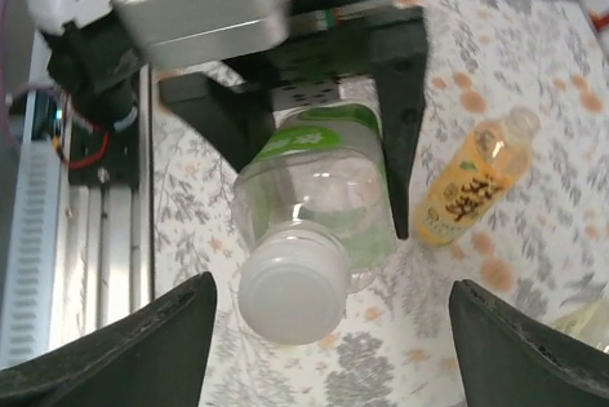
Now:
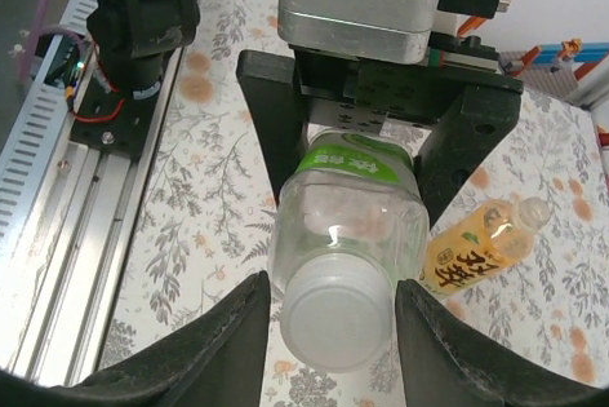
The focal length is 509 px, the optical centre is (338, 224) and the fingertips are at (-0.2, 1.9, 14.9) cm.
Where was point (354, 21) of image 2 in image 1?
[207, 30]
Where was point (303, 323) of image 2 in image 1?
[259, 307]
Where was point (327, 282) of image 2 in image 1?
[271, 264]
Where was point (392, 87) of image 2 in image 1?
[310, 58]
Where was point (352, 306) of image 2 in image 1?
[300, 281]
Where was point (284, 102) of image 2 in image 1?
[213, 111]
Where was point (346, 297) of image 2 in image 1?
[291, 274]
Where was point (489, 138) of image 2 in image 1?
[414, 73]
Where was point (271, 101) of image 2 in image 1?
[203, 114]
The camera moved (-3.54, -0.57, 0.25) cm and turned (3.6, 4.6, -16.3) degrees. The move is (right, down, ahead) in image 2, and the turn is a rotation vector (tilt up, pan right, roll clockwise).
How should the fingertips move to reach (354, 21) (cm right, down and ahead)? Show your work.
In image 1: (207, 30)
Lens distortion: small
Without the rotation = (207, 30) rotated by (-3.6, -4.6, 16.3) degrees = (222, 28)
Shift in x = 222 - 354 = -132 px
Pixels from centre = 222 - 338 = -116 px
Depth = (focal length × move right - pixels from centre × move ahead) / shift = (509 × (-3.54) - (-116) × 0.25) / (-132) = (-1801.86 - (-29)) / (-132) = -1772.86 / (-132) = 13.4 cm
Right of the camera = (x - centre x) × depth / focal length = (354 - 338) × 13.4 / 509 = 0.4 cm
Down from the camera = (y - centre y) × depth / focal length = (21 - 224) × 13.4 / 509 = -5.3 cm
Offset = (right, down, depth) - fingertips = (0.4, -5.3, 13.4) - (-0.2, 1.9, 14.9) = (0.6, -7.2, -1.5) cm
Between the fingers? no
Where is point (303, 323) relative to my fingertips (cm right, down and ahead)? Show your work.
In image 1: (259, 307)
Lens distortion: small
Without the rotation = (259, 307) rotated by (-3.6, -4.6, 16.3) degrees = (190, 309)
Shift in x = 190 - 303 = -113 px
Pixels from centre = 190 - 338 = -148 px
Depth = (focal length × move right - pixels from centre × move ahead) / shift = (509 × (-3.54) - (-148) × 0.25) / (-113) = (-1801.86 - (-37)) / (-113) = -1764.86 / (-113) = 15.6 cm
Right of the camera = (x - centre x) × depth / focal length = (303 - 338) × 15.6 / 509 = -1.1 cm
Down from the camera = (y - centre y) × depth / focal length = (323 - 224) × 15.6 / 509 = 3.0 cm
Offset = (right, down, depth) - fingertips = (-1.1, 3.0, 15.6) - (-0.2, 1.9, 14.9) = (-0.9, 1.1, 0.7) cm
Between the fingers? maybe
